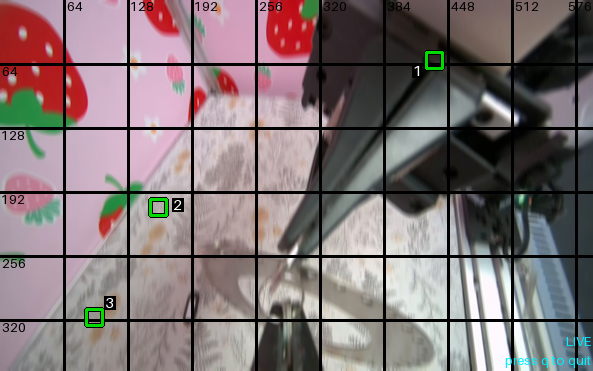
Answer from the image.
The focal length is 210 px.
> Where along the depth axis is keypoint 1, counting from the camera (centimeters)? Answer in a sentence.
The estimated depth of keypoint 1 from the camera is 7.2 centimetres.
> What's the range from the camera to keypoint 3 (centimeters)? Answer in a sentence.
Measured from the camera, keypoint 3 is 39.4 centimetres away.
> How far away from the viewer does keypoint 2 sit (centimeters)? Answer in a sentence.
Relative to the camera, keypoint 2 sits at a depth of 50.4 centimetres.
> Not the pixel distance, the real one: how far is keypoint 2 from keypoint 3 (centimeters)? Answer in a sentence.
Keypoint 2 and keypoint 3 sit about 22.6 centimetres from each other.
